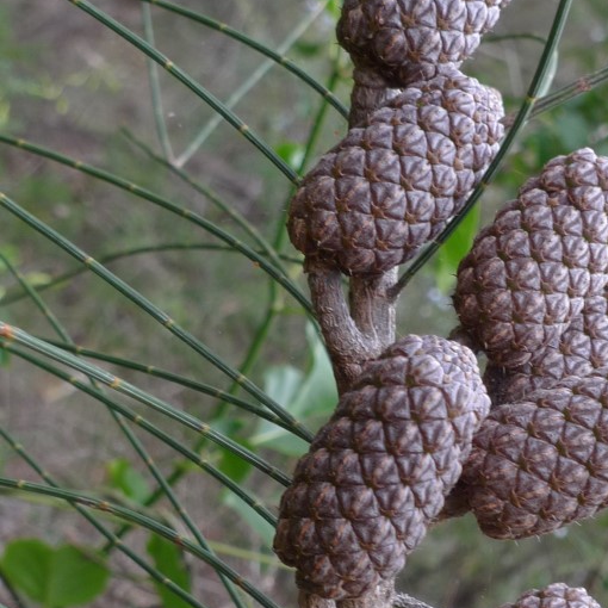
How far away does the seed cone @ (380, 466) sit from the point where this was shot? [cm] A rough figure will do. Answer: 16 centimeters
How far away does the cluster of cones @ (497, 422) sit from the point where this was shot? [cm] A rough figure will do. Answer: 17 centimeters
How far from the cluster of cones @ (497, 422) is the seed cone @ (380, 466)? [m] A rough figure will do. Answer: 0.02 meters
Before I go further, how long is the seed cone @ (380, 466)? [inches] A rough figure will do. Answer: 1 inch
